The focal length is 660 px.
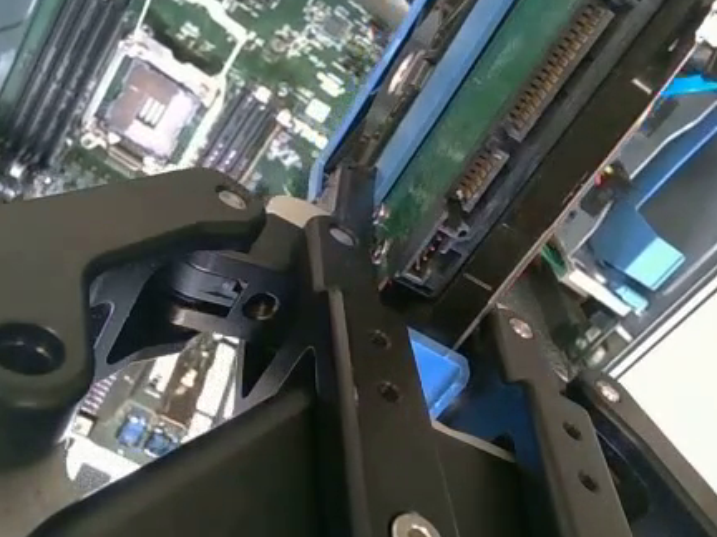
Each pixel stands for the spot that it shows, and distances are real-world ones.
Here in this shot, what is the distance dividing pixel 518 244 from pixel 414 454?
0.179 feet

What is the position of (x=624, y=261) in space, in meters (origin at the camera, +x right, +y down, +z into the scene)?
(0.149, -0.004, 0.363)

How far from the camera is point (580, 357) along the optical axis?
0.41 meters

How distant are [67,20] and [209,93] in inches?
4.13

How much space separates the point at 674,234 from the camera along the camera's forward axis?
0.39 m

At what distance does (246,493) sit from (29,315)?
0.03 meters

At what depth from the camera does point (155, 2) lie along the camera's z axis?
1.431 feet

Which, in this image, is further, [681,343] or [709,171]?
[681,343]

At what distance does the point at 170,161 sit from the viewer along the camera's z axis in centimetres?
49.0

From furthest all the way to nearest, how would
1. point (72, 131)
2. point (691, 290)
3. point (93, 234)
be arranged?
point (72, 131) → point (691, 290) → point (93, 234)

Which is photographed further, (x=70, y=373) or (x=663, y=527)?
(x=663, y=527)

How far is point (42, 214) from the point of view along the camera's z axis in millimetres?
86

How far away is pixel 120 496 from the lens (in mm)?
65

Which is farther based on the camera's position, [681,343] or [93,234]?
[681,343]

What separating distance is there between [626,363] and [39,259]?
364mm

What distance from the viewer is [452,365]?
0.398ft

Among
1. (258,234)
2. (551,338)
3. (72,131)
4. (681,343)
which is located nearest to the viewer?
(258,234)

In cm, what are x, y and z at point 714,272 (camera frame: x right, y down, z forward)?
(19.3, 0.2, 34.9)

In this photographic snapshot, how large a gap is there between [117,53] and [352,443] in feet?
1.47

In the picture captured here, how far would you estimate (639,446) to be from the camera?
10.8 centimetres

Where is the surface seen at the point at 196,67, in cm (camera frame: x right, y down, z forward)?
(-11.2, -14.0, 45.6)

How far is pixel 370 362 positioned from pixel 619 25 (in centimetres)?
6.8

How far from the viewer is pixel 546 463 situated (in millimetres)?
88
